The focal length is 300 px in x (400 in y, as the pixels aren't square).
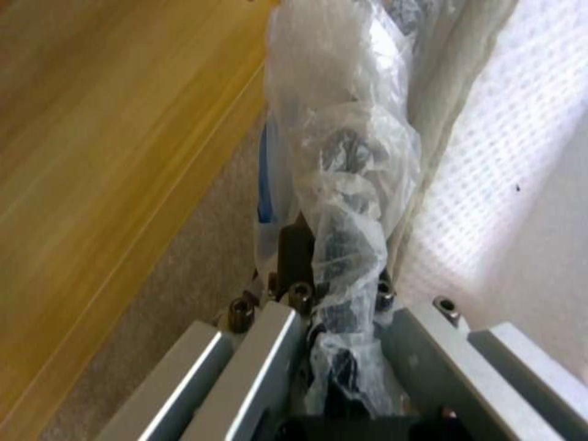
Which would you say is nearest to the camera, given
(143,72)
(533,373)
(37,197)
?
(533,373)

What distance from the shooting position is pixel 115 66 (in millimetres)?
389

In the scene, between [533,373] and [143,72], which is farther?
[143,72]

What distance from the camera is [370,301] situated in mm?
101

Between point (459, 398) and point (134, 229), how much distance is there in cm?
35.4

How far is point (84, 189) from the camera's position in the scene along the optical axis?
34.5 cm

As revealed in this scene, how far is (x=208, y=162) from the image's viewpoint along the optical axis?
42.0 centimetres

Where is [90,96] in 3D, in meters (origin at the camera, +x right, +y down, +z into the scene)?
(-0.255, -0.119, 0.373)

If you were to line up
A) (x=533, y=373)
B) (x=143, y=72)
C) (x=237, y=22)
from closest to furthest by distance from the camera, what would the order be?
(x=533, y=373), (x=143, y=72), (x=237, y=22)

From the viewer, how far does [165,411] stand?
6.9cm

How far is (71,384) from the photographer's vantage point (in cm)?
37.0

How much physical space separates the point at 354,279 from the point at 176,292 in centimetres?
37.2

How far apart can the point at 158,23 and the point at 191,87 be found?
0.092 m

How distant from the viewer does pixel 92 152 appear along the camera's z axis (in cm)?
35.7

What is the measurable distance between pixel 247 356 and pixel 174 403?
0.020 m

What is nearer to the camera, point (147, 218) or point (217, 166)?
point (147, 218)

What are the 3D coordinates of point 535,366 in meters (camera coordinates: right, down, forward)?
(0.061, 0.027, 0.074)

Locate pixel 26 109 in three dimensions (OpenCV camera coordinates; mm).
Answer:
(-314, -100, 349)

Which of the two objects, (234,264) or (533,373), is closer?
(533,373)

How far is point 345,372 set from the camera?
0.093 meters

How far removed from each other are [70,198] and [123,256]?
0.261 ft

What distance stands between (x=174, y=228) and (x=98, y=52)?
19.8 centimetres

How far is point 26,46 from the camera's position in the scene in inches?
14.17
